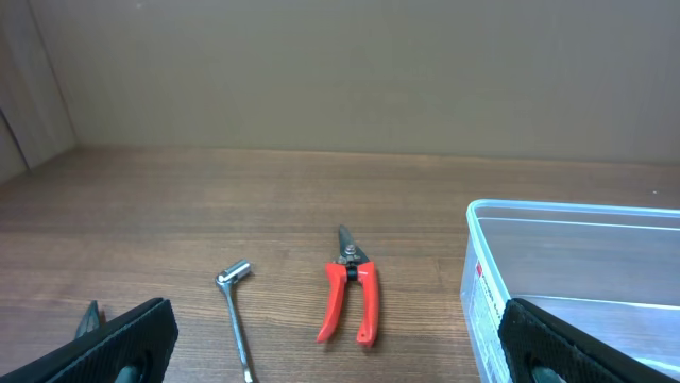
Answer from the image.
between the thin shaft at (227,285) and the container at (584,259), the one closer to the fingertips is the thin shaft.
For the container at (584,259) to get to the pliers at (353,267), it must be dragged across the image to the left.
